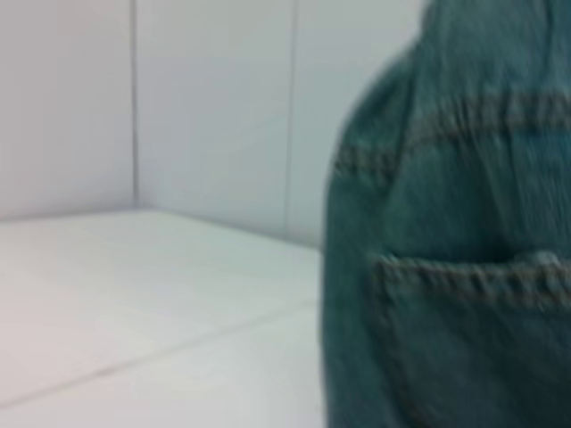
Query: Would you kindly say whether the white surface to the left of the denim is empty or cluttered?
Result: Empty
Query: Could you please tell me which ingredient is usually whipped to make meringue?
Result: Egg whites
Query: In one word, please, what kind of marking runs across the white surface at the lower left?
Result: Line
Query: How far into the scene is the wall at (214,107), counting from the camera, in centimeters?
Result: 101.6 cm
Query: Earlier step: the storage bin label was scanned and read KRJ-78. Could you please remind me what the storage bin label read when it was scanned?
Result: KRJ-78
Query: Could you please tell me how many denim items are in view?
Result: Just one
